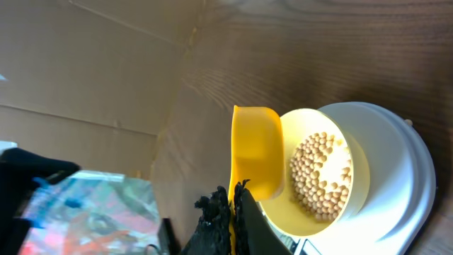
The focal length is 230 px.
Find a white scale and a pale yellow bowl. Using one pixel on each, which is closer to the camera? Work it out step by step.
White scale: pixel (378, 232), depth ≈ 18.8 cm
Pale yellow bowl: pixel (304, 121), depth ≈ 24.0 cm
Compare the depths: 18.8 < 24.0
Closer: white scale
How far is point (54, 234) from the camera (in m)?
0.942
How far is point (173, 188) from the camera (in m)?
0.722
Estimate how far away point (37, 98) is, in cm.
77.0
